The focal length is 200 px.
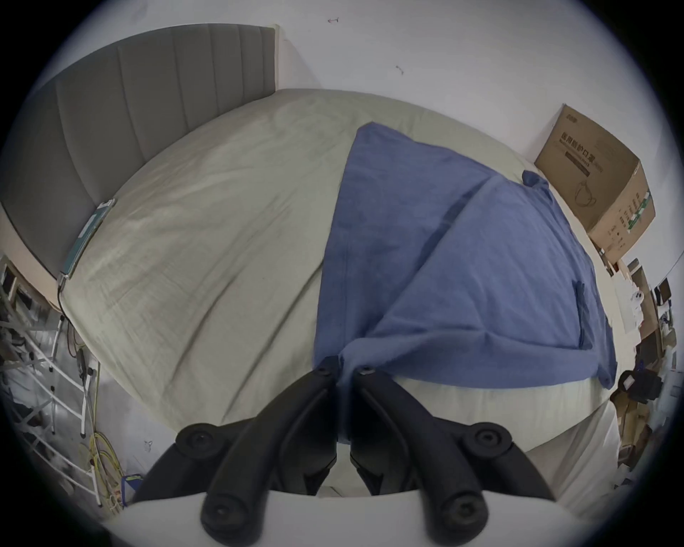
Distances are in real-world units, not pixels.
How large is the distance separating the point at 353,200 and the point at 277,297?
0.442ft

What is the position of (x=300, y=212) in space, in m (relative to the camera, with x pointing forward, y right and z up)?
(0.194, -0.042, 0.062)

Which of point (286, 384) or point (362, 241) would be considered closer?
point (286, 384)

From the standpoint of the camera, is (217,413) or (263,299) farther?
(263,299)

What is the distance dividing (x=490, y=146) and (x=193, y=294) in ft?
3.133

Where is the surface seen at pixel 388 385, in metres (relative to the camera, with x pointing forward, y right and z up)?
(0.074, 0.019, -0.046)

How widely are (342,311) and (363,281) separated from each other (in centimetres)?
3.1

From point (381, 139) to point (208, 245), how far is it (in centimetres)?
33.3

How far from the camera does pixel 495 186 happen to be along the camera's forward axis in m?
0.274

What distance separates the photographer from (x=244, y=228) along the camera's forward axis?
0.576 ft

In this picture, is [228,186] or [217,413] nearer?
[217,413]

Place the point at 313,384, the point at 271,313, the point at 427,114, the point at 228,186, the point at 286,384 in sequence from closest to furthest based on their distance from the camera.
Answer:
the point at 313,384 → the point at 286,384 → the point at 271,313 → the point at 228,186 → the point at 427,114

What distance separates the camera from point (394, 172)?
0.258 meters

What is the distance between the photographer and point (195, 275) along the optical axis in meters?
0.143

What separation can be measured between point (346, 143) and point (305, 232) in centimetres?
22.6

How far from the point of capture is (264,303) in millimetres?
139

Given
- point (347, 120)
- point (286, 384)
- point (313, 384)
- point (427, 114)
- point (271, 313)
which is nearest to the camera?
point (313, 384)

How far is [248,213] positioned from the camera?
0.187 m

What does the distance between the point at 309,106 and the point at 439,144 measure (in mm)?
379

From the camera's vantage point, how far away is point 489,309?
157 mm

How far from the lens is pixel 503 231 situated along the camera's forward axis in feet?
0.706

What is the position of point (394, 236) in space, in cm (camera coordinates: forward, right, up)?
(19.0, 5.1, 3.6)

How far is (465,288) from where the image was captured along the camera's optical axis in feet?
0.537
